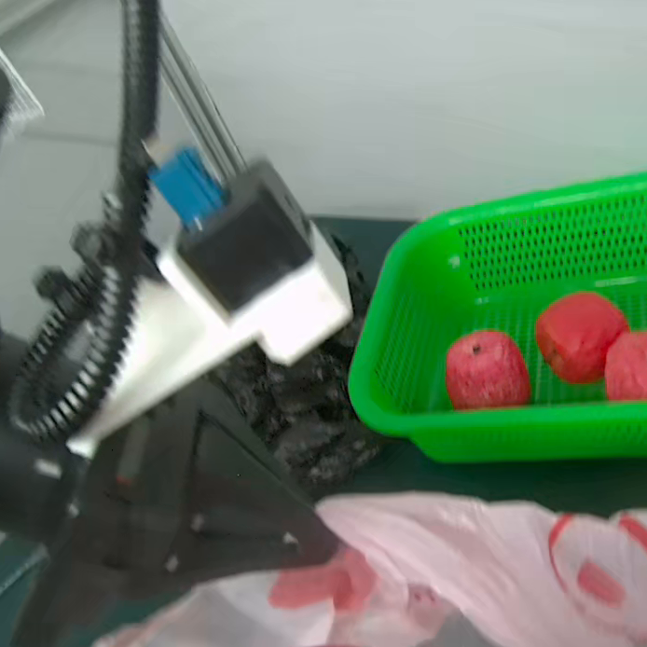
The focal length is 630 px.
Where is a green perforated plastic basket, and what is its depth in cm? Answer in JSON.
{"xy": [626, 239], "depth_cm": 59.1}
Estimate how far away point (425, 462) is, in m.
0.565
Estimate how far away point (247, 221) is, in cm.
17.0
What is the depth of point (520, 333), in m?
0.617
